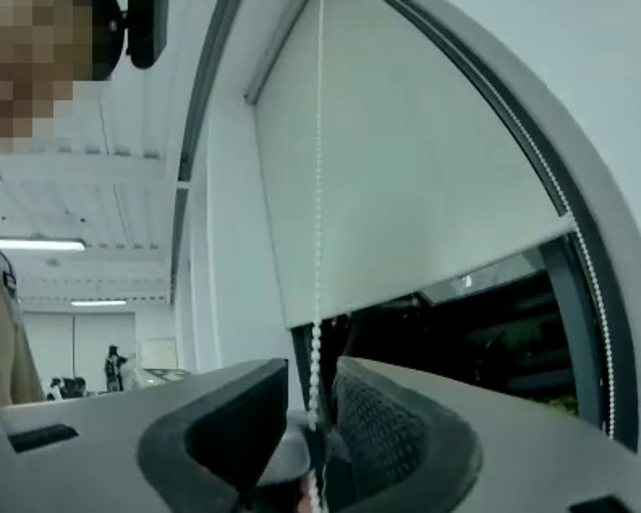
(1) How far off is the roller blind at (429, 152) from whoever took this picture?
Solution: 14.8 inches
(2) How far off is the surface at (384, 217) from whoever took this picture?
Solution: 18.2 inches
(3) How far off is the surface at (230, 34) from whoever took this picture?
Solution: 30.0 inches
(4) How far off is the surface at (462, 107) from whoever took this picture?
Solution: 12.6 inches
(5) How far off is the surface at (254, 101) from whoever took this picture?
Solution: 41.6 inches
(6) How far off is the surface at (206, 63) from whoever took this picture?
Solution: 40.7 inches
